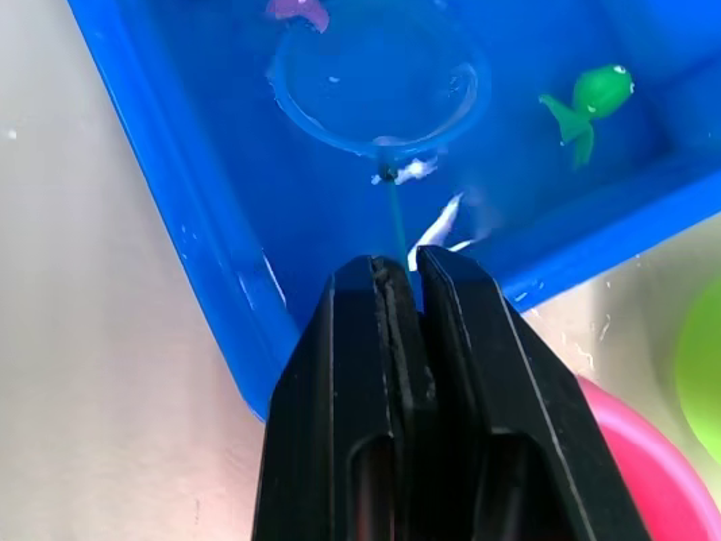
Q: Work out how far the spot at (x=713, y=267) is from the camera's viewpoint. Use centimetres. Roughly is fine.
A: 23
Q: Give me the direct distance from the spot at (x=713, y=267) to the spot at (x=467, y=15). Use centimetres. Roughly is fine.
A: 15
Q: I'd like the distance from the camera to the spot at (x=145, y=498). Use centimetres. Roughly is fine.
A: 19
